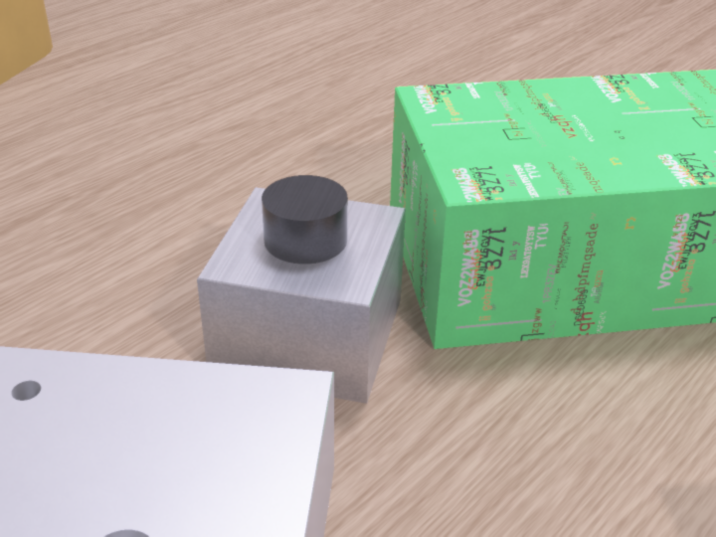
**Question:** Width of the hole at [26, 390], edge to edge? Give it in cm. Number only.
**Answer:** 0.9

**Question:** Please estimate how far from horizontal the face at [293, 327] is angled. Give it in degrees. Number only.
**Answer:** 90

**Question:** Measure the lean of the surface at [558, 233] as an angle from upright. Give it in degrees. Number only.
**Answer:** 0

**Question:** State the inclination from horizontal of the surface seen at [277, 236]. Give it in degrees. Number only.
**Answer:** 90

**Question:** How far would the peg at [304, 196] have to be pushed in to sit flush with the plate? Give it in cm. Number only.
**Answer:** 2.0

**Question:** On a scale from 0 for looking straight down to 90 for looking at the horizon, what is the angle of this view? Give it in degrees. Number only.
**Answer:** 54

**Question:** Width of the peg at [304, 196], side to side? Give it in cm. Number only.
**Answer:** 3.3

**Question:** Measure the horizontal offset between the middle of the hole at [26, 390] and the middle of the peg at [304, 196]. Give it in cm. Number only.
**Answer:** 12.2

